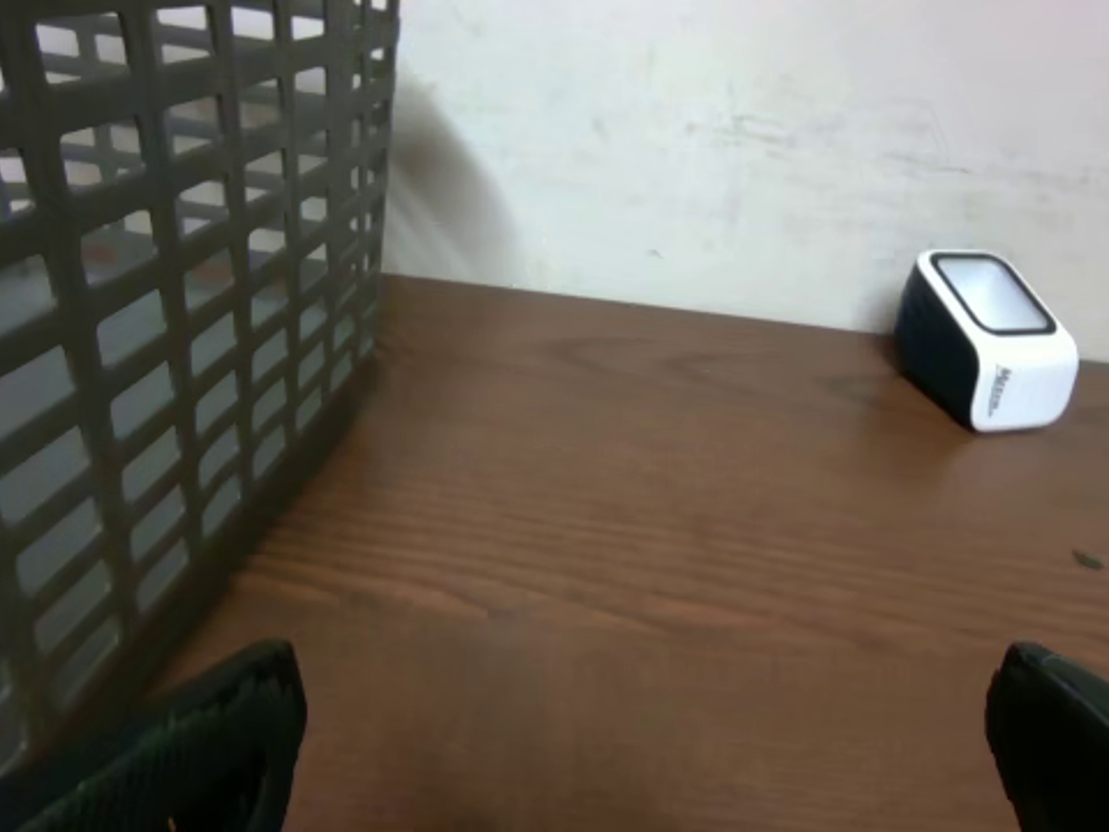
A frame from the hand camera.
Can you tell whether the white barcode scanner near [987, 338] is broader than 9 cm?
yes
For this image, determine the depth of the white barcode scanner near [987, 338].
about 19.1 in
